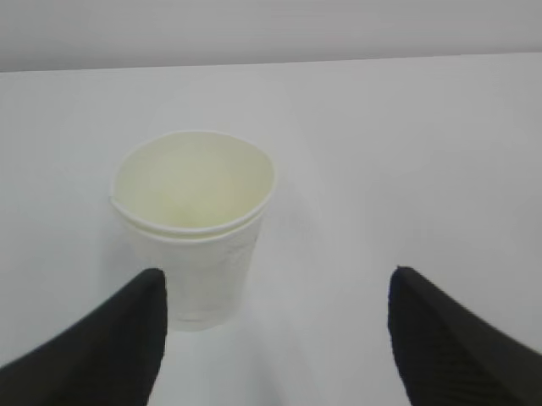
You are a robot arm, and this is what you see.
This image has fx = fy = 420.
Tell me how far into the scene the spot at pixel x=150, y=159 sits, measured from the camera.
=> 0.201 m
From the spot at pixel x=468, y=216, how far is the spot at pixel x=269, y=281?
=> 0.164 m
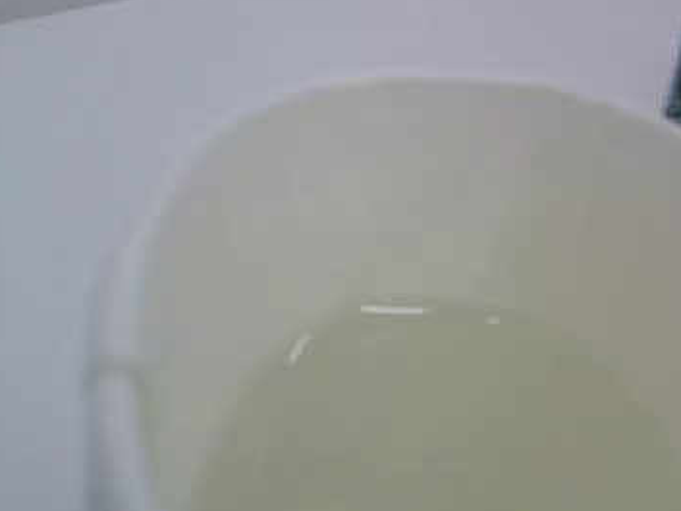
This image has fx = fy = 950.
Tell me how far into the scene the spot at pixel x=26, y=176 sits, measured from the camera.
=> 0.321 m
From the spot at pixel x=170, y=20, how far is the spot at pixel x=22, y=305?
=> 0.209 m
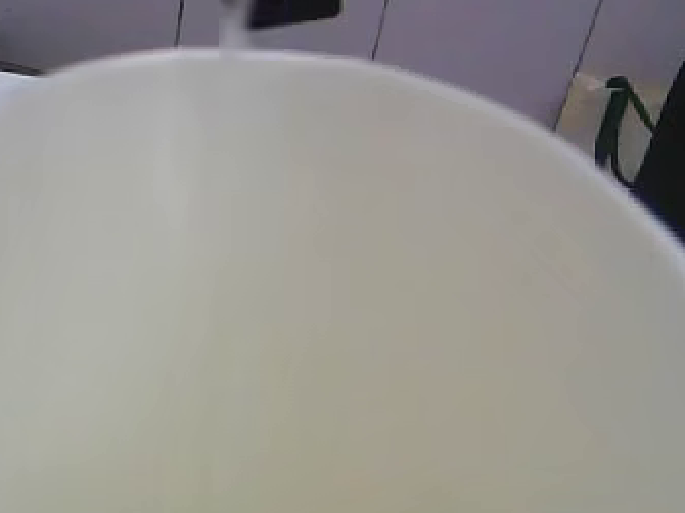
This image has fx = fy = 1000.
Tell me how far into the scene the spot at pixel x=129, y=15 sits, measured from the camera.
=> 1.822 m
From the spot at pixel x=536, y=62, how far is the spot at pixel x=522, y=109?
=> 0.102 m
